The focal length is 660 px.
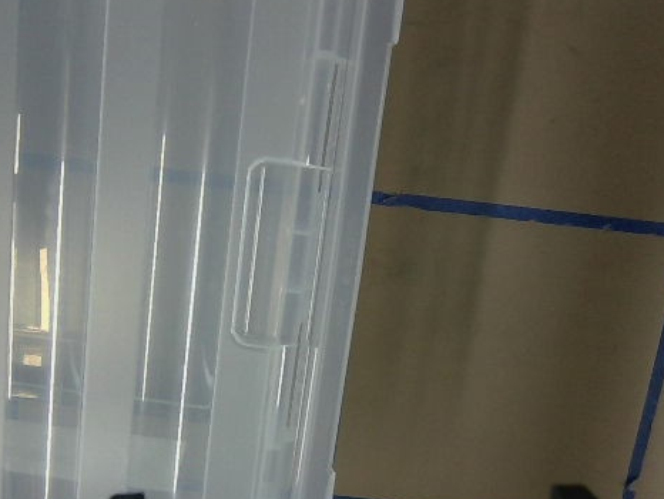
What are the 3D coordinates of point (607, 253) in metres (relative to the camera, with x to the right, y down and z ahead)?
(0.199, 0.003, 0.490)

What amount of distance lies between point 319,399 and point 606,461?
0.994ft

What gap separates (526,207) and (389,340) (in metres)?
0.14

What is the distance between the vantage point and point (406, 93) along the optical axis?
46.2 cm

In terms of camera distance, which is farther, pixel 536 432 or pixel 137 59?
pixel 536 432

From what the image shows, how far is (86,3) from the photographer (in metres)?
0.39

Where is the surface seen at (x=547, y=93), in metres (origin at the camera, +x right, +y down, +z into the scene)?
(0.148, -0.107, 0.467)

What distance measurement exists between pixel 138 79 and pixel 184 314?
14.9cm

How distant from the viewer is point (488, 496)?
52.3 centimetres

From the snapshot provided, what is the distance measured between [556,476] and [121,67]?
43.5 centimetres

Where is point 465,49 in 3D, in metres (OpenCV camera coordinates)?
(0.090, -0.136, 0.459)

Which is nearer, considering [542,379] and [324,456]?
[324,456]

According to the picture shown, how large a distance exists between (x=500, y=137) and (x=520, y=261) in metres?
0.09

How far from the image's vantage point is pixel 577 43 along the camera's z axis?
46.2 centimetres

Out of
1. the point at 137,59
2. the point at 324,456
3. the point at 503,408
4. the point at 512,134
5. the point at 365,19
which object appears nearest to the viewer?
the point at 365,19

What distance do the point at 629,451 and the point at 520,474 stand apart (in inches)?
3.32

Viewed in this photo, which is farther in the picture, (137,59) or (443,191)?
(443,191)

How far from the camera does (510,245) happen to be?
1.594ft

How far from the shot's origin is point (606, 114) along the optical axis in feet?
1.55

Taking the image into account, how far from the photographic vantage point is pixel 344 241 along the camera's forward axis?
313mm

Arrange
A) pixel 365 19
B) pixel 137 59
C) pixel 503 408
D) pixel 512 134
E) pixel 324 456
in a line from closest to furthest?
pixel 365 19 → pixel 324 456 → pixel 137 59 → pixel 512 134 → pixel 503 408

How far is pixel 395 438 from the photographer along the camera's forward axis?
51.1 centimetres

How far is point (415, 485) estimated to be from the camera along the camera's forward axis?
0.52m
